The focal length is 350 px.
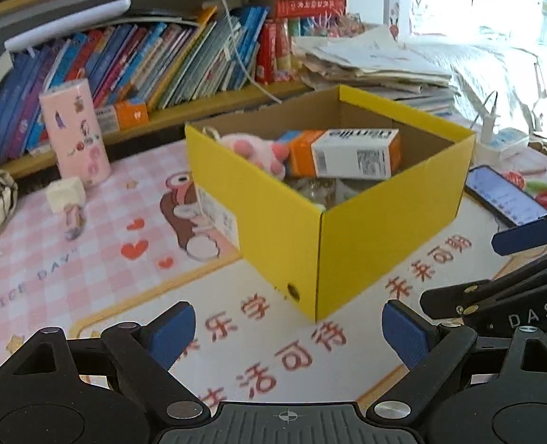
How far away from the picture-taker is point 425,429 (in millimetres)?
53

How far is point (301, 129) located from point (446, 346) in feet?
1.375

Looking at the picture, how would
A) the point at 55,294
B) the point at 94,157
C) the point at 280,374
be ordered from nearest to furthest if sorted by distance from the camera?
1. the point at 280,374
2. the point at 55,294
3. the point at 94,157

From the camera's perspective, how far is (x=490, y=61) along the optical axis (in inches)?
47.95

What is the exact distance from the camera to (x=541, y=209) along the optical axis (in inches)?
15.39

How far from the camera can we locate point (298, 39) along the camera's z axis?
733 mm

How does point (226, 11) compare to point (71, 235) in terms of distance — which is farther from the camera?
point (226, 11)

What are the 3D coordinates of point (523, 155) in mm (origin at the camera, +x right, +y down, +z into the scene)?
(480, -129, 554)

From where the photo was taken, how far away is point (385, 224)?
290 mm

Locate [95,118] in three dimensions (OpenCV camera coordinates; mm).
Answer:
(-281, -161, 491)

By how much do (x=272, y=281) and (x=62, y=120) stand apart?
38.5 centimetres

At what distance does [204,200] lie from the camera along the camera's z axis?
1.358 ft

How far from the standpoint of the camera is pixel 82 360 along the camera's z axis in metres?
0.083

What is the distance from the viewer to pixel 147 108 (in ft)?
2.106

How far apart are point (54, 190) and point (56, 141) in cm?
7.9

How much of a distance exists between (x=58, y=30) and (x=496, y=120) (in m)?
0.734

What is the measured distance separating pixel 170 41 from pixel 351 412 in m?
0.717

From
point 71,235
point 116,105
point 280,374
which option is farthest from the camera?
point 116,105

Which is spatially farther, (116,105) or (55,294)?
(116,105)

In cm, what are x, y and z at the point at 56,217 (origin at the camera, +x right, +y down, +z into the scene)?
(-32.1, -0.6, 45.6)

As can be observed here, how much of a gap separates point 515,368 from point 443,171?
0.289 metres

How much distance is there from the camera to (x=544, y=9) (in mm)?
1662

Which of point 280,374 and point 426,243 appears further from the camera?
point 426,243
